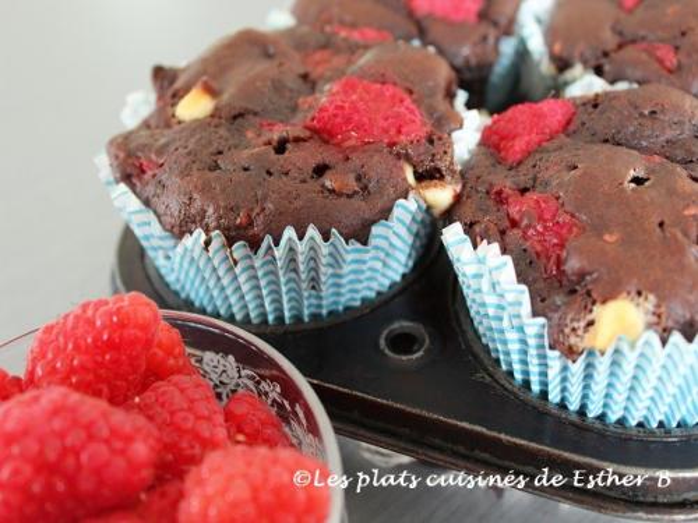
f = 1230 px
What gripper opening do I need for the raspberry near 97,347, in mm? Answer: 18 mm
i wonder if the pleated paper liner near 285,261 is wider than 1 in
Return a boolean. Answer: True
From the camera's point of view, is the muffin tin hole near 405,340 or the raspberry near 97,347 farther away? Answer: The muffin tin hole
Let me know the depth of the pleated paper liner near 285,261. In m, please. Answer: 0.248 m
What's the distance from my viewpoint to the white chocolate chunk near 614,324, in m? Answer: 0.222 m
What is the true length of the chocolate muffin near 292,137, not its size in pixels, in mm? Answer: 73 mm
